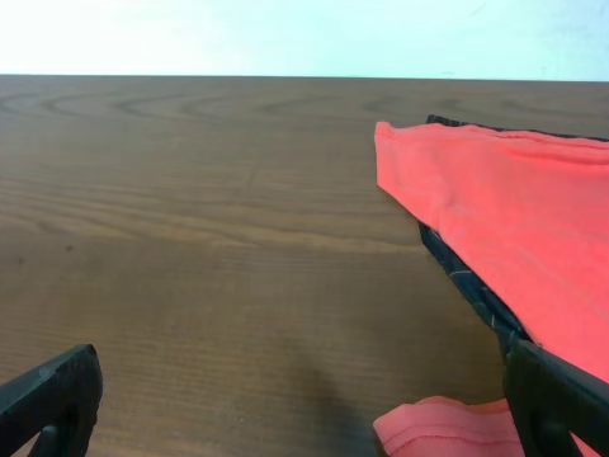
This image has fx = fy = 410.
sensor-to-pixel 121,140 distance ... 473 mm
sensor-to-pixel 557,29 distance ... 512 mm
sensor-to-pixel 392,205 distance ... 368 mm
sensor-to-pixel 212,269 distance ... 319 mm
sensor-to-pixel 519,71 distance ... 552 mm
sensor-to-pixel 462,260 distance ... 290 mm
